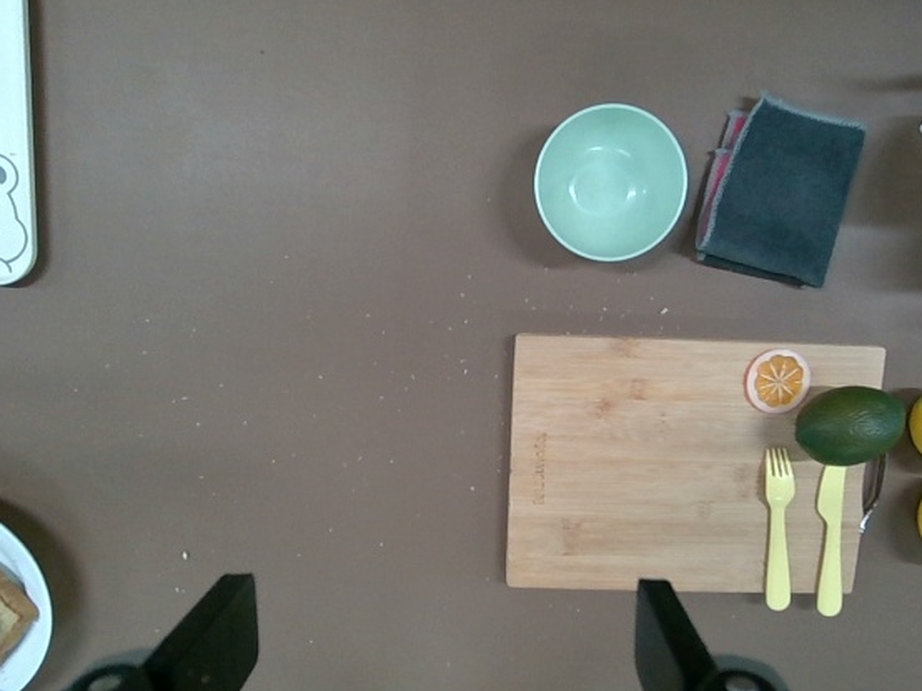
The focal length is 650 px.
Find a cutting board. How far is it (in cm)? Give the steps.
Pixel: (641, 440)
Endpoints: (692, 590), (699, 340)
Span in the image = sqrt((699 - 692)^2 + (590 - 340)^2) = 250 px
True span ≈ 23.6 cm
Depth = focal length * true span / span in the image = 650 * 23.6 / 250 = 61.4 cm
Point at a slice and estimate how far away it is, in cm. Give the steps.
Pixel: (778, 377)
Endpoints: (778, 348), (778, 412)
Span in the image = 412 - 348 = 64 px
True span ≈ 5.6 cm
Depth = focal length * true span / span in the image = 650 * 5.6 / 64 = 56.9 cm
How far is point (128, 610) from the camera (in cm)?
62.1
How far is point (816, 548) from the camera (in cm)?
59.3
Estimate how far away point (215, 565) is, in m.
0.613
